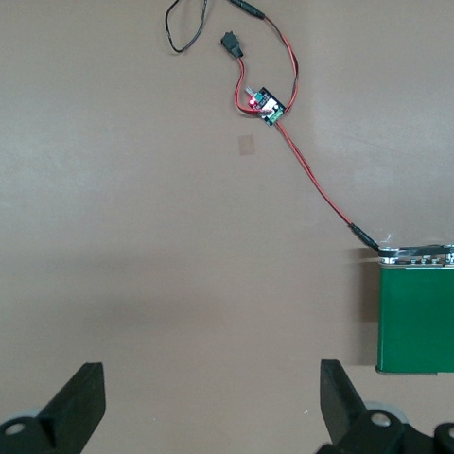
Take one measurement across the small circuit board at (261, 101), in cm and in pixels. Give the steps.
Physical size: about 6.3 cm
Opposite edges: (249, 88), (278, 118)
Size in pixels = sqrt((278 - 249)^2 + (118 - 88)^2) = 42 px
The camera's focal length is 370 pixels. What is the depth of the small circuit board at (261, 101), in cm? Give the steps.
Distance from the camera = focal length * physical size / size in pixels = 370 * 6.3 / 42 = 55.5 cm
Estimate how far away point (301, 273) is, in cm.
57.2
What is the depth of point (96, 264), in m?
0.583
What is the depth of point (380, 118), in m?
0.546
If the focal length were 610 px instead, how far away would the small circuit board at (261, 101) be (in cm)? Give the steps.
Distance from the camera = focal length * physical size / size in pixels = 610 * 6.3 / 42 = 91.5 cm
